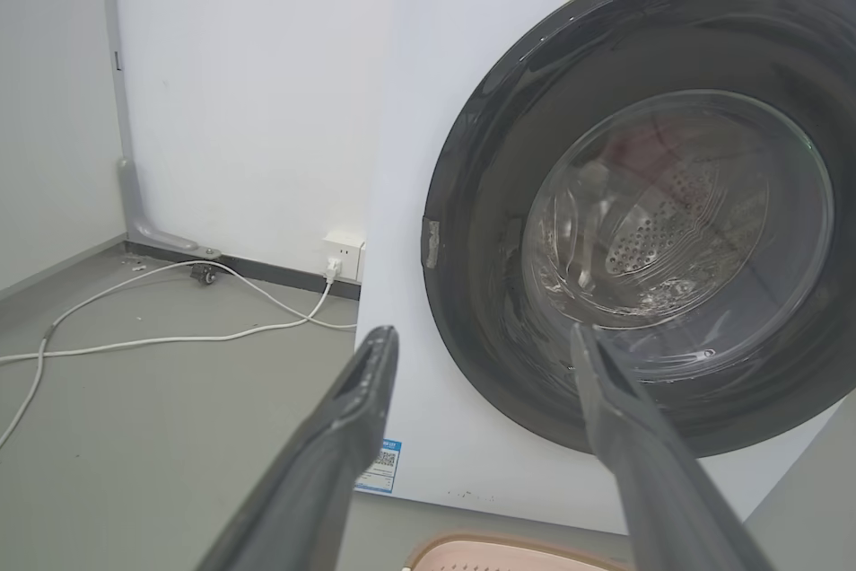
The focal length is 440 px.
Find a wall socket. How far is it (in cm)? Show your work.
Pixel: (340, 243)
Opposite edges: (343, 233), (343, 279)
Apparent size = 279 - 233 = 46 px
Actual size ≈ 11.9 cm
Depth = focal length * actual size / apparent size = 440 * 11.9 / 46 = 113.8 cm
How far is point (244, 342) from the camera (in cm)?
94.7
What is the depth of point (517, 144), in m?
0.39
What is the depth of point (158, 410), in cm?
73.8
